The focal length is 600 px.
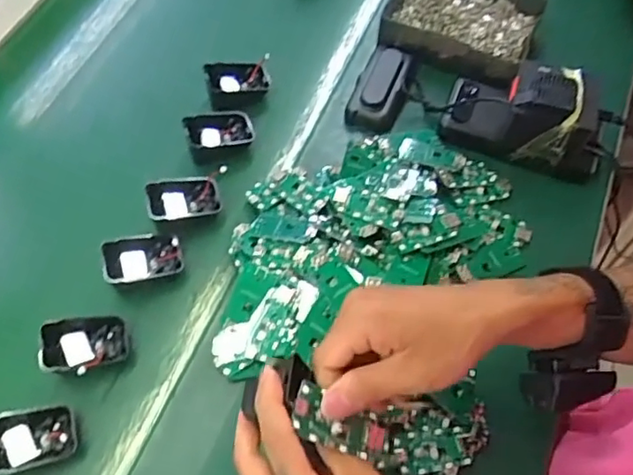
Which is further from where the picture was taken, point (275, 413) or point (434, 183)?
point (434, 183)

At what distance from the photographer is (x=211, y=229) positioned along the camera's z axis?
56.7 centimetres

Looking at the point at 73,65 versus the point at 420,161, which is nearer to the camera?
the point at 420,161

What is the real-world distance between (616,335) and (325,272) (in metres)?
0.223

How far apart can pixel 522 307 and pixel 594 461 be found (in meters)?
0.128

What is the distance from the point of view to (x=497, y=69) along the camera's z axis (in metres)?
0.665

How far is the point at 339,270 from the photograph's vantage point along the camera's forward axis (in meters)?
0.518

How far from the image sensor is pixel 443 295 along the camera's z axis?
37.8 cm

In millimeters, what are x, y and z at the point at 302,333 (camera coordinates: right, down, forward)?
(-12, 79, 496)

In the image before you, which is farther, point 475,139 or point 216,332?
point 475,139

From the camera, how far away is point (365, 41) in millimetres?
722

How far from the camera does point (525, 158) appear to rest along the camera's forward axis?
0.618 metres

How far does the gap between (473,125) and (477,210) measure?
89 mm

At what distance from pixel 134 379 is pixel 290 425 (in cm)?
22.3

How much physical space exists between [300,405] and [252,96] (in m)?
0.381

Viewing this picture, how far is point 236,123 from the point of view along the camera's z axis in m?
0.625

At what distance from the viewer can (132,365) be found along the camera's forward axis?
523 millimetres

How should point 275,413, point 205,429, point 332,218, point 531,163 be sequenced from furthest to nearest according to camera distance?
point 531,163 → point 332,218 → point 205,429 → point 275,413

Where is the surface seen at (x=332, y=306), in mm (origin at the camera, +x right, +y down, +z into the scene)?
(13, 59, 508)

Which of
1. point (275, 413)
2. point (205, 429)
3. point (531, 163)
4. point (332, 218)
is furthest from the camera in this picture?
point (531, 163)

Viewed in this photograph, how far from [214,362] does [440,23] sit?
18.54 inches

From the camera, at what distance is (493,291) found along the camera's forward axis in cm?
38.9

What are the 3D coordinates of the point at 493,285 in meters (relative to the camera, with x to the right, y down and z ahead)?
(0.115, 0.032, 0.399)
